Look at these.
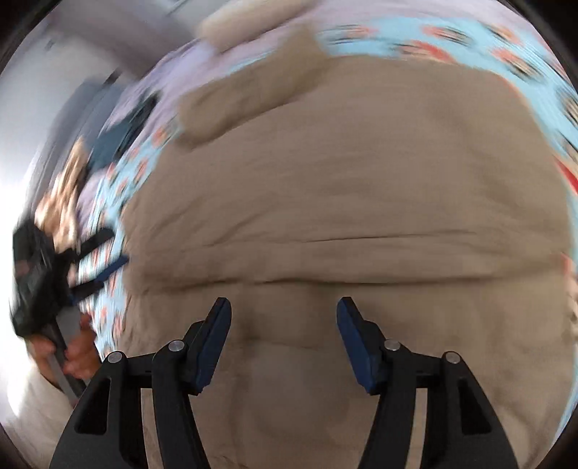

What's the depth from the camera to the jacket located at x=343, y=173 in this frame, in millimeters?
137 millimetres

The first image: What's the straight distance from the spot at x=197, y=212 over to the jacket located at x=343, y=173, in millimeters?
125 millimetres

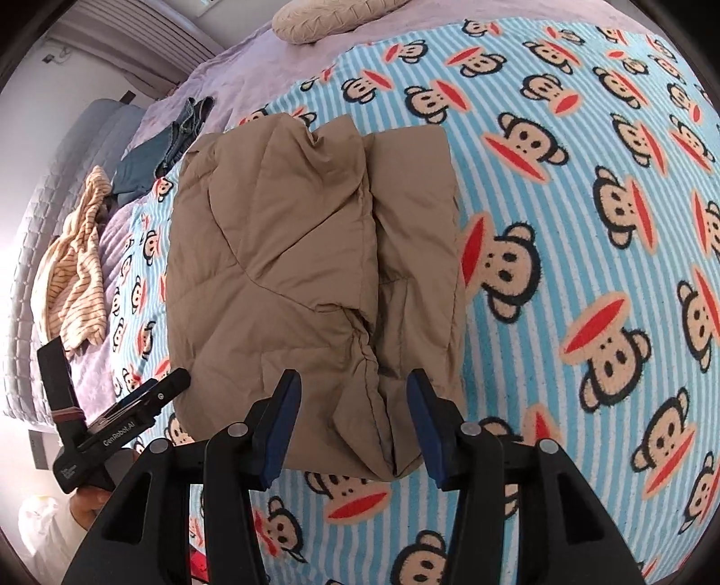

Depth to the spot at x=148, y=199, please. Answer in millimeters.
525 millimetres

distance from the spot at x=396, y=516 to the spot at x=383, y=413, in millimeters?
122 millimetres

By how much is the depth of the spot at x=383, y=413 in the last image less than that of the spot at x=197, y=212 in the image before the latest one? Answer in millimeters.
36 millimetres

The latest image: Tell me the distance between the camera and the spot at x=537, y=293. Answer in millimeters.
175 millimetres

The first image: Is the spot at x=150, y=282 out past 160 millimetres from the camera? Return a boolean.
true

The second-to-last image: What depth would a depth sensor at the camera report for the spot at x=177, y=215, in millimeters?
202 millimetres

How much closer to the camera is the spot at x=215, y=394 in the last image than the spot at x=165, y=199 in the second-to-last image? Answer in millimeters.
39 millimetres

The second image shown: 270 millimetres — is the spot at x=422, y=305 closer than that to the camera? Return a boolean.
true

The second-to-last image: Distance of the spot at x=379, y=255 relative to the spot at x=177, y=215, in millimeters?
184 millimetres

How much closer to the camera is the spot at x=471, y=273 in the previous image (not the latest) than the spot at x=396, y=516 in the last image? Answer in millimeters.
96 millimetres

